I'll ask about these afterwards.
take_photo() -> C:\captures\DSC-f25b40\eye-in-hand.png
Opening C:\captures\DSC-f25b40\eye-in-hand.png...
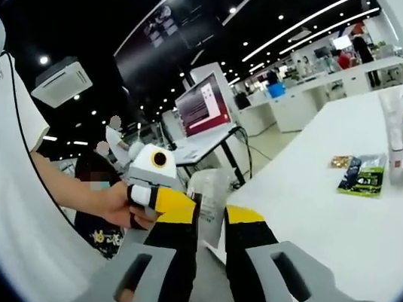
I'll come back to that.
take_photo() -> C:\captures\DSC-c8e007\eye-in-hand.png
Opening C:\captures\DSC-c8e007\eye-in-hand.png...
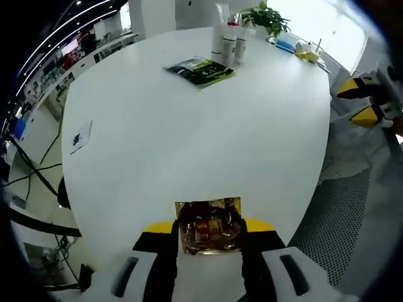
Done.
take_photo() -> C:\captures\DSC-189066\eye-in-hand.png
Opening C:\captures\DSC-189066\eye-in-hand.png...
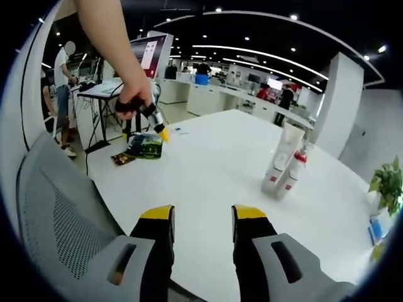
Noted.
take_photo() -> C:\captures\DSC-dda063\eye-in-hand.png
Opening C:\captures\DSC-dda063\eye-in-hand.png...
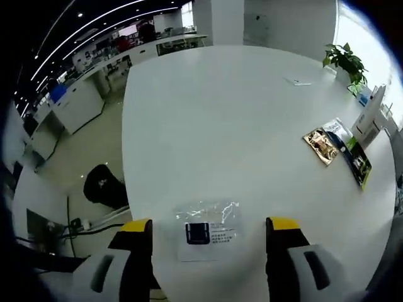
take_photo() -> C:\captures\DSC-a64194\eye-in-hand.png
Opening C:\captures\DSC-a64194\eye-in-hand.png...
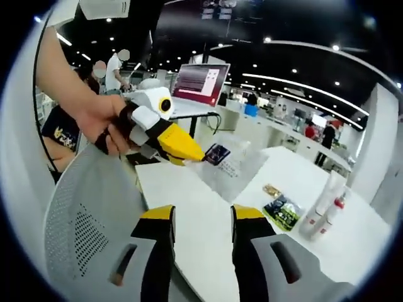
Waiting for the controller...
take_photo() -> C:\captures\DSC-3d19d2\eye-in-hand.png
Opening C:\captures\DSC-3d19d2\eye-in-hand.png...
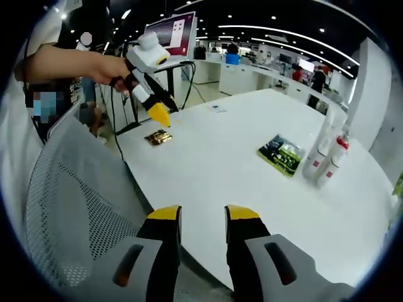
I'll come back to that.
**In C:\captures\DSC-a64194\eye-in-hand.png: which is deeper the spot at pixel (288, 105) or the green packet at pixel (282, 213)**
The spot at pixel (288, 105), it's more distant.

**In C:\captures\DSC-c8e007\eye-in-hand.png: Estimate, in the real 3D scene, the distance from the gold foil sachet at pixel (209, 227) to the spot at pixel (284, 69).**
roughly 51.3 cm

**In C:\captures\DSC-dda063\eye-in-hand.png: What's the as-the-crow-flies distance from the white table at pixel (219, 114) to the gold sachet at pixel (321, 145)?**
Roughly 17.2 cm in a straight line.

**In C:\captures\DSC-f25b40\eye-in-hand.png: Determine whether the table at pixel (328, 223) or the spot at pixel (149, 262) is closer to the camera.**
The spot at pixel (149, 262) is nearer the lens.

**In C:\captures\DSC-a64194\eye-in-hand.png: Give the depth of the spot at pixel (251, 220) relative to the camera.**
Roughly 7.9 cm.

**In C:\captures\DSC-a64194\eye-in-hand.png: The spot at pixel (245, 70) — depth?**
It's roughly 459.3 cm from the lens.

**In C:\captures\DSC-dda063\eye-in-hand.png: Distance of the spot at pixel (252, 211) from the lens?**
11.6 cm, roughly.

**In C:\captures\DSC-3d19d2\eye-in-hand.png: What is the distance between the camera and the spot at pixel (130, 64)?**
19.1 cm, roughly.

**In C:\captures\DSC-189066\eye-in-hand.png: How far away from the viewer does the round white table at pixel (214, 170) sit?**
I'd say 37.7 cm.

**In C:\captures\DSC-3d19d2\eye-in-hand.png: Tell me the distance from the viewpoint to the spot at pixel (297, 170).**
About 28.2 cm from the camera.

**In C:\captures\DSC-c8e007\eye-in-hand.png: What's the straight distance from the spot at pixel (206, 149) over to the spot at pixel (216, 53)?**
Approximately 28.0 cm.

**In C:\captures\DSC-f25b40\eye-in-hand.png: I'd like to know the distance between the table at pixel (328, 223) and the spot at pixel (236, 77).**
Approximately 525.4 cm.

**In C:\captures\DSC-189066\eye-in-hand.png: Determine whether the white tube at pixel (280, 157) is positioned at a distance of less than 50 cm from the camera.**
Yes.

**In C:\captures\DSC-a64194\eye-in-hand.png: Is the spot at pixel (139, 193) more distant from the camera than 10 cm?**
Yes.

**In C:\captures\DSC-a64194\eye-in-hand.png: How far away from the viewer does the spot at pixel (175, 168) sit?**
I'd estimate 44.1 cm.

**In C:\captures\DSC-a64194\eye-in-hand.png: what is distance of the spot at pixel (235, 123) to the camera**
385.5 cm.

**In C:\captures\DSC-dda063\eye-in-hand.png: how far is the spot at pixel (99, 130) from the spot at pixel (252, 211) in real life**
199.6 cm

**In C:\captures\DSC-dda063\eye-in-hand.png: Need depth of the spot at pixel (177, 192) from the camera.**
13.1 cm, roughly.

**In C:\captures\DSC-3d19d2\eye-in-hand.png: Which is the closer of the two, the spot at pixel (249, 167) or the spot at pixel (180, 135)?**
Should be the spot at pixel (249, 167).

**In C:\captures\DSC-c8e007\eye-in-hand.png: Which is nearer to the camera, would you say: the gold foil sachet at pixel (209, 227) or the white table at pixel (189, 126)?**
Should be the gold foil sachet.

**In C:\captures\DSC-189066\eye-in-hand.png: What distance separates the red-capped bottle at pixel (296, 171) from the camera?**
Looks like 26.0 cm.

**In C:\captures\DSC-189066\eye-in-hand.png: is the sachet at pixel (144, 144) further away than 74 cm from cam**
No.

